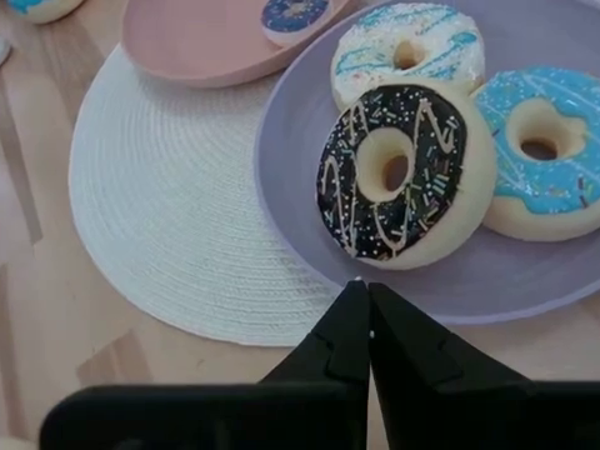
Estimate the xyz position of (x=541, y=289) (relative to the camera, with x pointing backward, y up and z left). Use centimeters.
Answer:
(-15.2, -2.5, -9.5)

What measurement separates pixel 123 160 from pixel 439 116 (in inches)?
8.52

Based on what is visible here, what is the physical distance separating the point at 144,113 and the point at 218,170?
0.089 metres

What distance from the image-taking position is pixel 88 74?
0.346m

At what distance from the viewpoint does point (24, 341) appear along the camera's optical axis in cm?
24.0

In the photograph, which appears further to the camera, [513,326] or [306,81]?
[306,81]

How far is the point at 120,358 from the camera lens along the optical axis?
0.215m

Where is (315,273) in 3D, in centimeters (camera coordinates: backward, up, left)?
(-17.3, -2.0, -0.7)

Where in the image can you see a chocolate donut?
(399, 169)

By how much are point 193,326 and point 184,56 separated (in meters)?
0.201

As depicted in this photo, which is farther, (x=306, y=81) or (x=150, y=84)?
(x=150, y=84)

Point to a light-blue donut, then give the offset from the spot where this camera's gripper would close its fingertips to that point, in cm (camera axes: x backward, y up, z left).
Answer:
(558,143), offset (-6.0, 5.5, -9.3)

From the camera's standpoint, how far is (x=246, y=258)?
21.7 cm

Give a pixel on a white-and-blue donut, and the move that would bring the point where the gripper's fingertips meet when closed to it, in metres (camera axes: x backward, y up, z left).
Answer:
(408, 50), offset (-0.108, 0.114, -0.041)

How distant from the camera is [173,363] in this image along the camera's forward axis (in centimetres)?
20.4

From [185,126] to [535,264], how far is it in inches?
8.82

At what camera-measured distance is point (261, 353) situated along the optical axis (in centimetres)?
19.2

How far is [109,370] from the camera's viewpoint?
0.214 meters

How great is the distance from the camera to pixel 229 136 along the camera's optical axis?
0.261 metres

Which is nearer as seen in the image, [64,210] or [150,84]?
[64,210]
